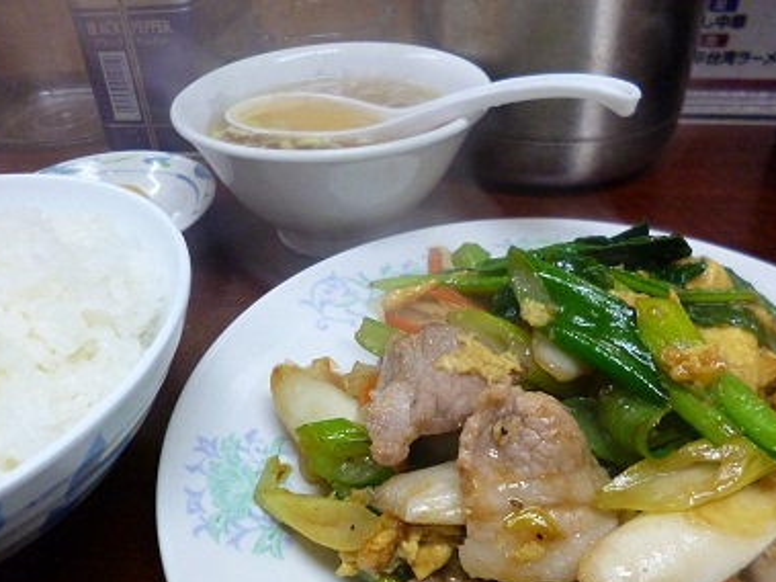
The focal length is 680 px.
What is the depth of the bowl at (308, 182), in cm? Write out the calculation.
Opposite edges: (171, 120), (472, 122)
Real size ~ 12.7 cm
Apparent size = sqrt((472 - 171)**2 + (122 - 120)**2) = 301 px
Depth = focal length * real size / apparent size = 680 * 12.7 / 301 = 28.7 cm
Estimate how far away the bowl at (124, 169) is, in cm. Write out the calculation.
Opposite edges: (56, 163), (197, 221)
Real size ~ 6.6 cm
Apparent size = sqrt((197 - 56)**2 + (221 - 163)**2) = 152 px
Depth = focal length * real size / apparent size = 680 * 6.6 / 152 = 29.5 cm
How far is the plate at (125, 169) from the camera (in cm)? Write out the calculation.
Opposite edges: (55, 163), (195, 222)
Real size ~ 6.6 cm
Apparent size = sqrt((195 - 55)**2 + (222 - 163)**2) = 152 px
Depth = focal length * real size / apparent size = 680 * 6.6 / 152 = 29.5 cm
